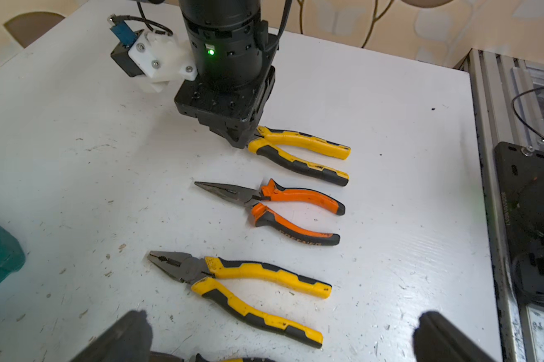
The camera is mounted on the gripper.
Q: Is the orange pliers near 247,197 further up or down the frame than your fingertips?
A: up
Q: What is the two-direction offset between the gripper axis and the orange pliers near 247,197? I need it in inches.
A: left: 1.5 in and down: 2.9 in
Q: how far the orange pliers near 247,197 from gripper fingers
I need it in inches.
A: 8.2 in
